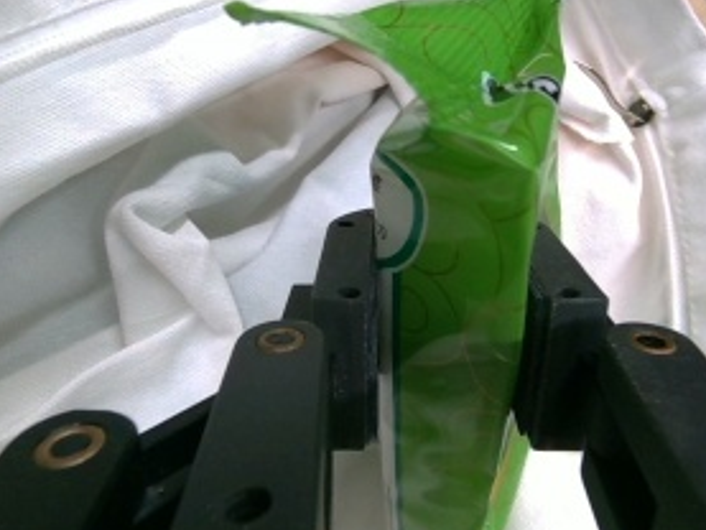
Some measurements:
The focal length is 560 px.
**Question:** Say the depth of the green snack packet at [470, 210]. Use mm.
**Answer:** 71 mm

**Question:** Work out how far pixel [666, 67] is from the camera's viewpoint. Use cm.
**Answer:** 17.9 cm

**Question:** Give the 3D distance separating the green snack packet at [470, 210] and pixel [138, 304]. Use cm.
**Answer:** 10.8 cm

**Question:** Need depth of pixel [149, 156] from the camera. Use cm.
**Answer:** 15.8 cm

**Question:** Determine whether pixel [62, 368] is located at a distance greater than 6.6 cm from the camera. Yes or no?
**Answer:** yes

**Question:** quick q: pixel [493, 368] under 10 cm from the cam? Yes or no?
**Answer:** yes

